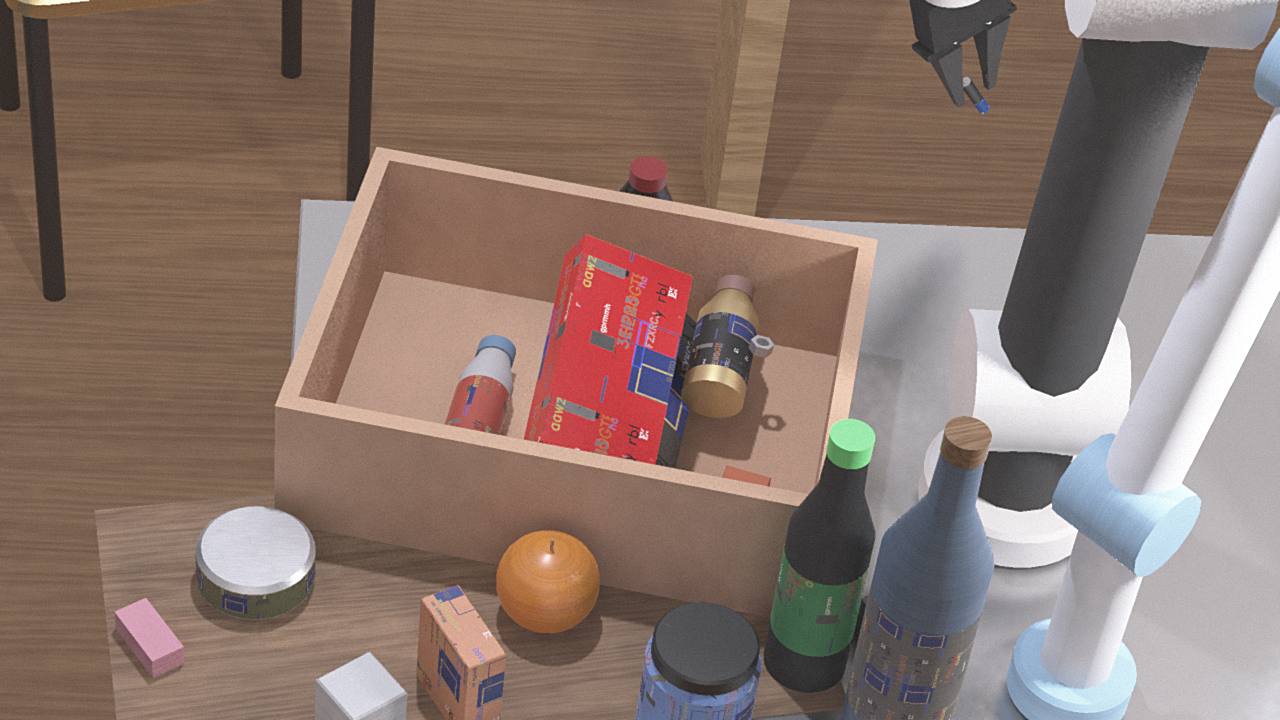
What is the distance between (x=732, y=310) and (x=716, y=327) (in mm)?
20

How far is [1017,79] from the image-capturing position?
3.86m

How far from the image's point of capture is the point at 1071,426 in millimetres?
1957

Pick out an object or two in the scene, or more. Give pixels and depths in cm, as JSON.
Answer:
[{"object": "box", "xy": [459, 658], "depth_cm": 182.0}, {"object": "bottle", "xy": [722, 350], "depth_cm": 206.2}]

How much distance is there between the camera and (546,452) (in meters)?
1.91

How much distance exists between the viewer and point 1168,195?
3.70 metres

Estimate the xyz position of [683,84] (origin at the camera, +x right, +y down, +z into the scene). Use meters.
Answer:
(0.061, -0.384, 3.778)

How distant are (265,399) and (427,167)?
3.881 ft

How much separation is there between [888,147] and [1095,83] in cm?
198.4

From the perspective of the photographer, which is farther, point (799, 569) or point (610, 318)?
point (610, 318)

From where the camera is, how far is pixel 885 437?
6.983ft

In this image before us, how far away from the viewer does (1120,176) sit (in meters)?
1.78

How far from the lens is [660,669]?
5.946 ft

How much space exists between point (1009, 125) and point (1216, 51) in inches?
15.33

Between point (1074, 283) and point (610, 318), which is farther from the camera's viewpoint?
point (610, 318)

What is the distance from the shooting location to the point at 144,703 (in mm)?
1867

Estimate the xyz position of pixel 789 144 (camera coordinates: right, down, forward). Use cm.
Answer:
(20.4, -29.4, 370.4)

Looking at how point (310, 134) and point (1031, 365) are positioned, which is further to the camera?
point (310, 134)
